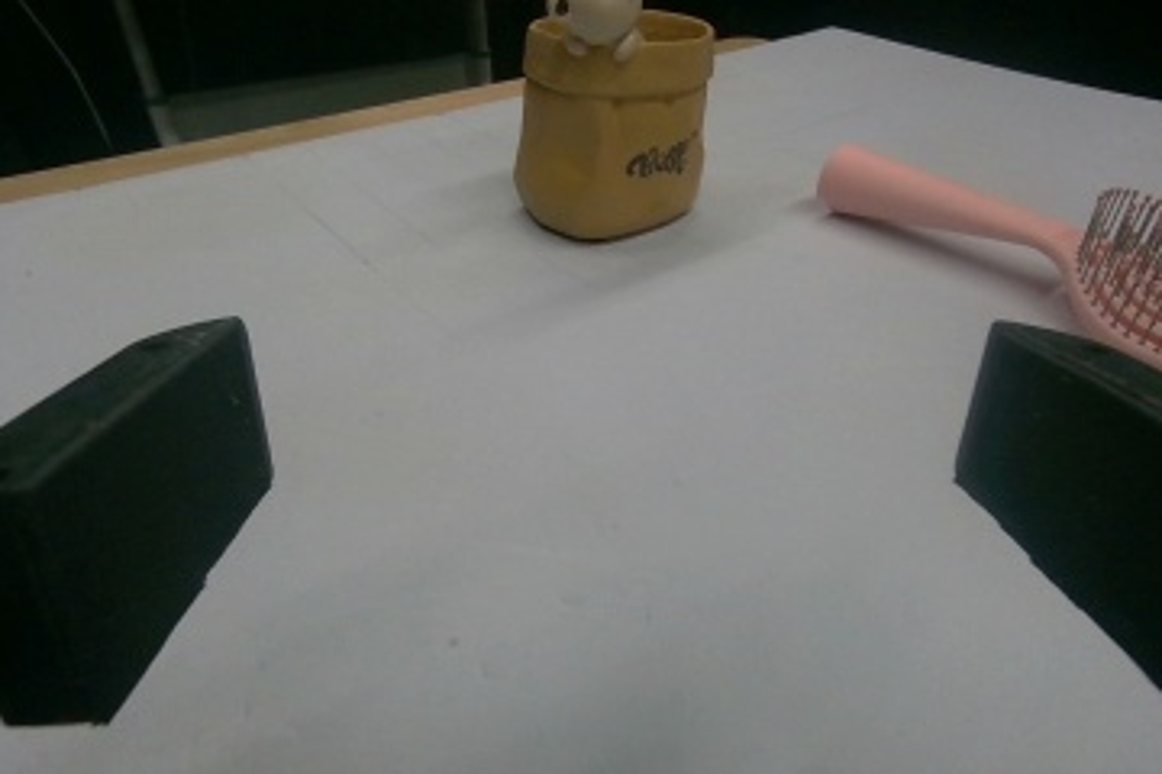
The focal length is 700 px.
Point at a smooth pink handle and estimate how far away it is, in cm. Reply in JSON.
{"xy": [869, 185], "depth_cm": 30.3}
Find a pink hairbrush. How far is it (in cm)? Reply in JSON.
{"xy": [1160, 272], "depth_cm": 22.7}
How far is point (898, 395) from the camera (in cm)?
22.1
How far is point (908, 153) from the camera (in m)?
0.39
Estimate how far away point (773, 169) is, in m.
0.37
